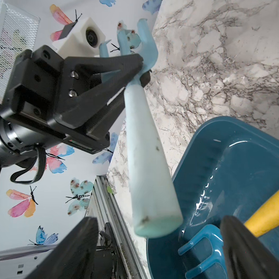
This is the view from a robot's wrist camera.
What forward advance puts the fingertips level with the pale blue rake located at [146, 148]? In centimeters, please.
about 2.5 cm
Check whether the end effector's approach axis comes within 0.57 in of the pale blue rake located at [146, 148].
no
